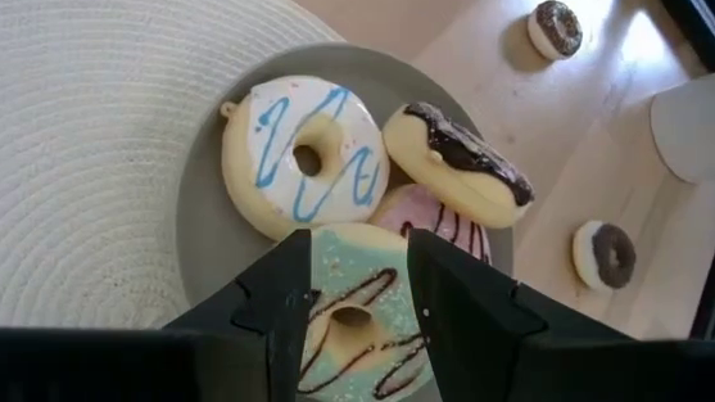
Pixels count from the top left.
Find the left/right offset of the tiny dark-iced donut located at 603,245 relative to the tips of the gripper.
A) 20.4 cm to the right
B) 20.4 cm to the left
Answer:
A
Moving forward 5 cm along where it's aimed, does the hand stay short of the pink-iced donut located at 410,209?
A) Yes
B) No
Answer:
A
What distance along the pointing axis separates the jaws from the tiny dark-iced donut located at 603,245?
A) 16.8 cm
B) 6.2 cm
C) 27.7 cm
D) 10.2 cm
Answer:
A
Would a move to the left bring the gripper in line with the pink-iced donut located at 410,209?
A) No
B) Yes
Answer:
A
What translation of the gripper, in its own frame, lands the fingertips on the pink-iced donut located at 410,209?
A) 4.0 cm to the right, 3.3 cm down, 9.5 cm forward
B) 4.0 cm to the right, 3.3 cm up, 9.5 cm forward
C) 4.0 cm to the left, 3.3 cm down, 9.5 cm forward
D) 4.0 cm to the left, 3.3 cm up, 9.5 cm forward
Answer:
A
